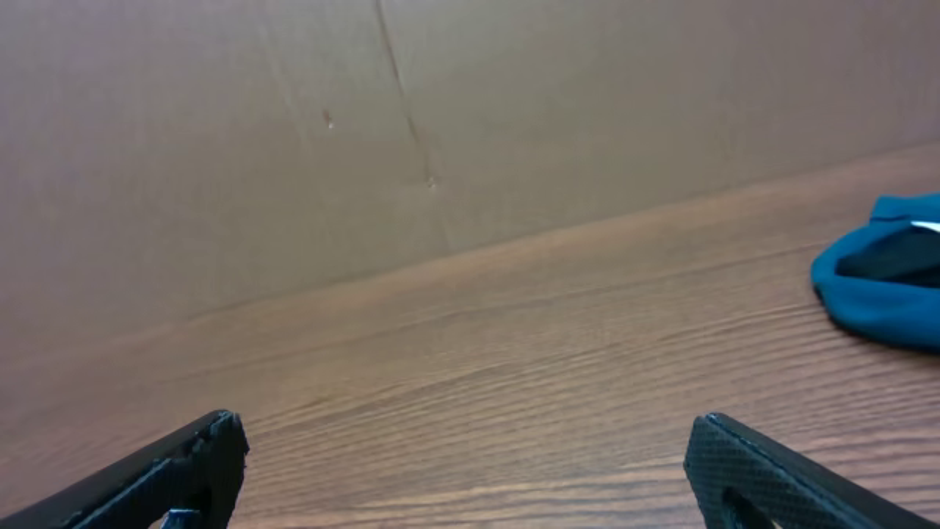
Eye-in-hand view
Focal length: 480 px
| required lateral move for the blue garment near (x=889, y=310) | Right. |
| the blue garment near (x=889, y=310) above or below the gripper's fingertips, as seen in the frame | Above. |
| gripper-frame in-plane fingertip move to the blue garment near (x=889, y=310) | Right: 26.8 cm, then down: 8.1 cm. |
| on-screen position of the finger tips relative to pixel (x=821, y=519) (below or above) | Above. |
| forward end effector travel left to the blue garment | 19.1 cm. |
